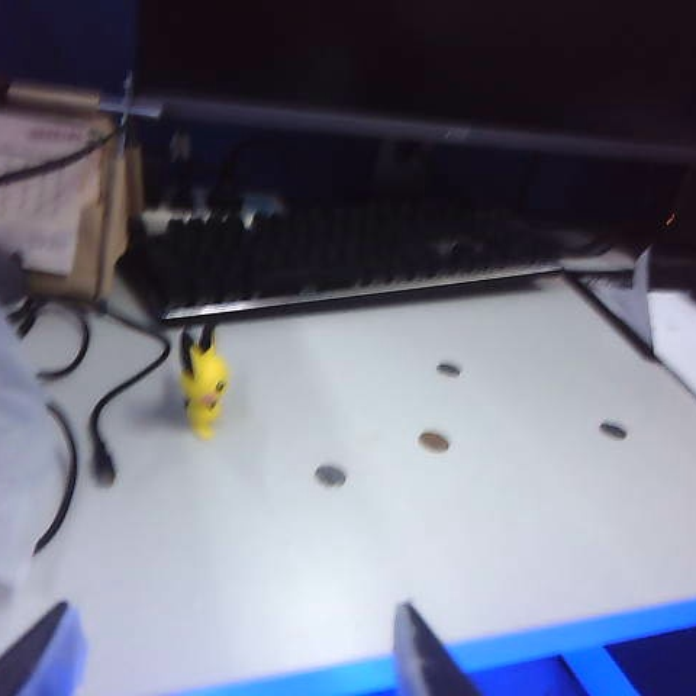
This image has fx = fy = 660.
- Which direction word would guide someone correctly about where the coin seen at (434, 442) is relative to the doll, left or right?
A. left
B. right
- B.
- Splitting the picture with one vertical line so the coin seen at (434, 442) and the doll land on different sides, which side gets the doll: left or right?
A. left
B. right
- A.
